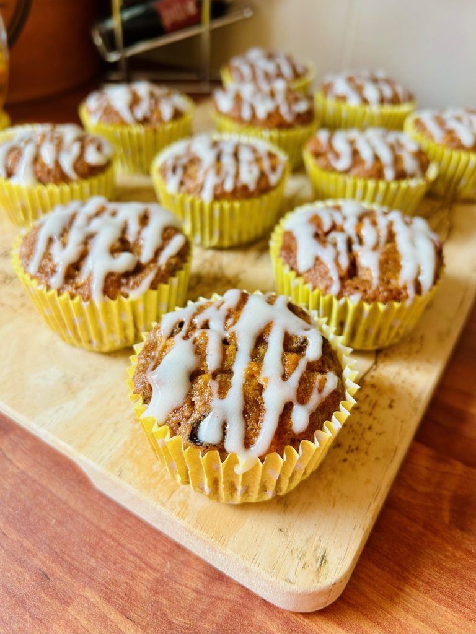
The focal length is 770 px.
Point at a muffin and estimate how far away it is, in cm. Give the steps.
Location: (242, 394)
Endpoints: (129, 384), (352, 401)
Span in the image = √((352 − 129)² + (401 − 384)²) = 224 px
Real span ≈ 6.9 cm
Distance from the camera = focal length × real span ÷ span in the image = 770 × 6.9 ÷ 224 = 23.7 cm
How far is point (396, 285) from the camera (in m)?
0.289
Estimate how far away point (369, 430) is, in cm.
27.1
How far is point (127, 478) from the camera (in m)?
0.249
